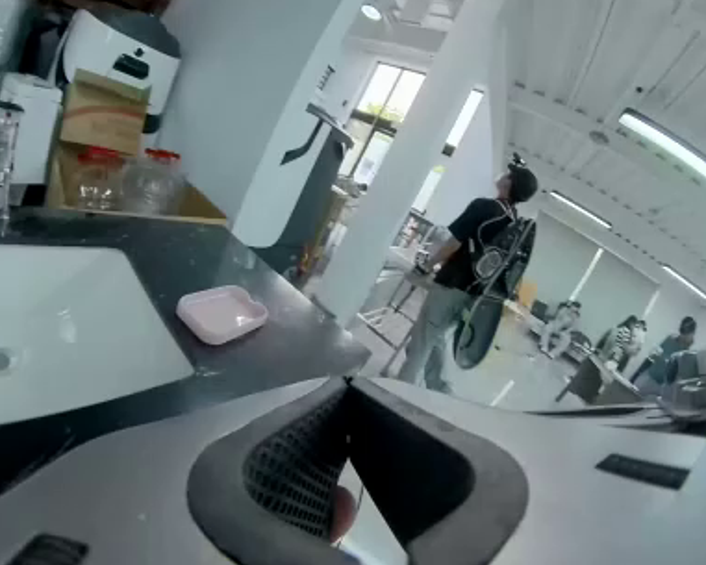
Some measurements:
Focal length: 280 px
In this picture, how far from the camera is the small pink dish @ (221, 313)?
About 0.425 m.
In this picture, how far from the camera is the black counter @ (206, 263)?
About 0.542 m.
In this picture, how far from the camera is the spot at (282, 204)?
About 1.090 m.
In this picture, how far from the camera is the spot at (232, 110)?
About 0.941 m.
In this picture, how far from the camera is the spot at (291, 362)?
About 0.421 m.
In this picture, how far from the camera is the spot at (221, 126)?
About 0.978 m.
